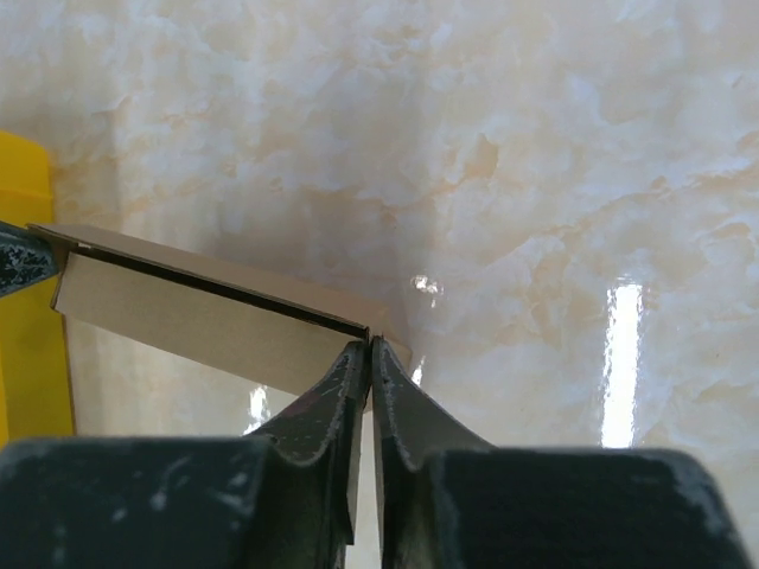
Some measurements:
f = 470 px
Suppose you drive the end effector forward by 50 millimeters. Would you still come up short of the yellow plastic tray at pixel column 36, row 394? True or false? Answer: false
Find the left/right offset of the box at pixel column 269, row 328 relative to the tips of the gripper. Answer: left: 35 millimeters
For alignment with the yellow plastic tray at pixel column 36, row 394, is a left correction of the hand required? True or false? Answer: true
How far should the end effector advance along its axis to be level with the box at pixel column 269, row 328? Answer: 15 millimeters
